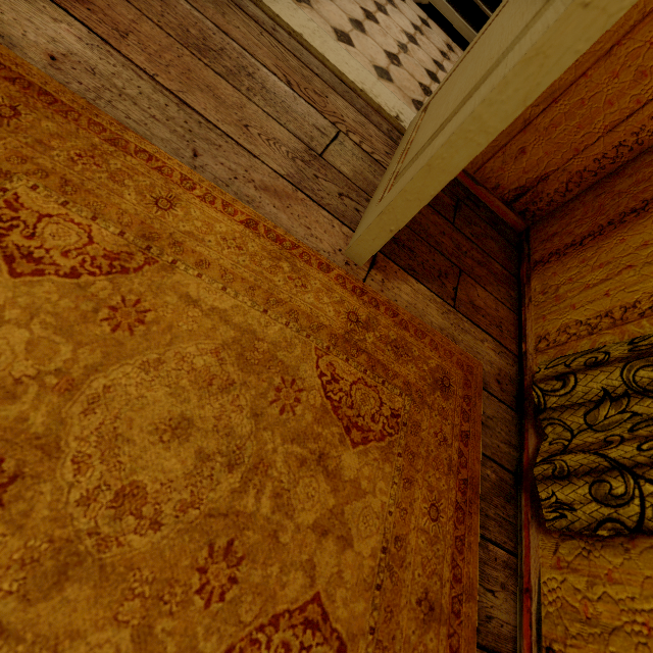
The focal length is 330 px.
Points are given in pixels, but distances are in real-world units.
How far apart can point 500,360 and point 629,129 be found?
114cm

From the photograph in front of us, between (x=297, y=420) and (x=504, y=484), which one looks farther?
(x=504, y=484)

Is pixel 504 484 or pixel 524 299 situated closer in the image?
pixel 504 484

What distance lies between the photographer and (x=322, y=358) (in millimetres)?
868

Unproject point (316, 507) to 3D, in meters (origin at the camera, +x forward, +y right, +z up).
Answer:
(0.71, -0.02, -0.39)

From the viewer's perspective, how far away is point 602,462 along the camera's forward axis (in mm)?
774

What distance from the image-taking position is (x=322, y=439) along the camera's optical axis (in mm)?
777

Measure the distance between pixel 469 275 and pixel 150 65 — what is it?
1373mm

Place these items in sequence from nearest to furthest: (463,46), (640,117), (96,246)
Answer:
(96,246), (640,117), (463,46)

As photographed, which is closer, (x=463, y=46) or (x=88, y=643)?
(x=88, y=643)

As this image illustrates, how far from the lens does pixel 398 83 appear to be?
6.21 ft

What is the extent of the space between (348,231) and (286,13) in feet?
3.91

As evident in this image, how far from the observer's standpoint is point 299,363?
32.6 inches

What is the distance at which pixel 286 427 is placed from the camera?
29.4 inches

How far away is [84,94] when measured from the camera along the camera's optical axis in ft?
2.81

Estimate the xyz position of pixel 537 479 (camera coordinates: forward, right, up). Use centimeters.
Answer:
(89, 57, -41)

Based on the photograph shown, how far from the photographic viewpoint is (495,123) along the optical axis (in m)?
0.66

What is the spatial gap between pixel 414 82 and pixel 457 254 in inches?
52.2

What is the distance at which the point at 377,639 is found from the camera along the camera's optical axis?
2.17 ft

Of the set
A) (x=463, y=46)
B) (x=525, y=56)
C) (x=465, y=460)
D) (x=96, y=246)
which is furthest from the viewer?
(x=463, y=46)

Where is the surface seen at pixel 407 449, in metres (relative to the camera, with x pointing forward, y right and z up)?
(0.88, 0.22, -0.33)

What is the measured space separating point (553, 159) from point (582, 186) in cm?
20

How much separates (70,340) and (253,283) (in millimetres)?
403
